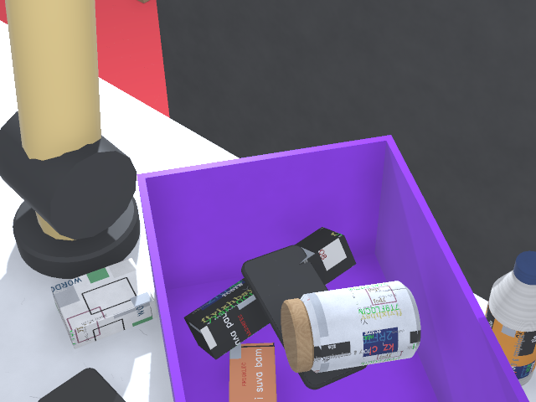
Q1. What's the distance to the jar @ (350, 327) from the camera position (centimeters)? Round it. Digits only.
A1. 75

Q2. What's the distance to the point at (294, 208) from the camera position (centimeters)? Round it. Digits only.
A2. 92

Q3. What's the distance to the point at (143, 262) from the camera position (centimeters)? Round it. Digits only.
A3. 100

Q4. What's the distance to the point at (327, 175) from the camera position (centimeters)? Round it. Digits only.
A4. 90

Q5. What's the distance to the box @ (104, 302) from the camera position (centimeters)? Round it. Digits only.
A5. 91

